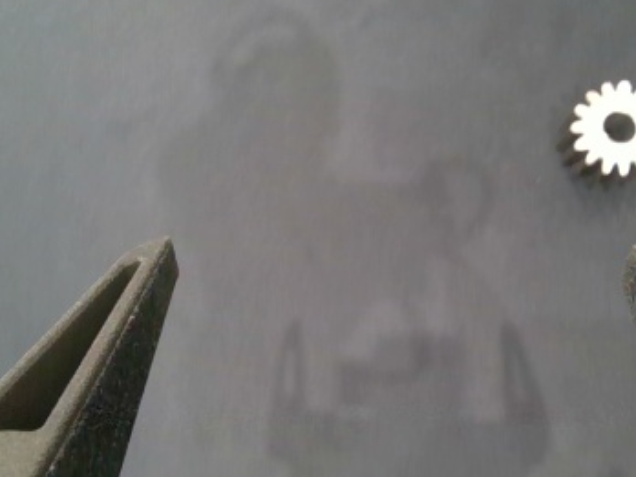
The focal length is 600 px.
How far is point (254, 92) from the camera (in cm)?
30.3
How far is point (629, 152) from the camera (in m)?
0.264
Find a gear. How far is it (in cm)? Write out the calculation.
Position in the image: (620, 134)
Endpoints: (614, 87), (624, 176)
Size in pixels = sqrt((624 - 614)**2 + (176 - 87)**2) = 90 px
Physical size ~ 4.1 cm
Distance = focal length * physical size / size in pixels = 600 * 4.1 / 90 = 27.3 cm
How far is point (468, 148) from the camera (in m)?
0.295
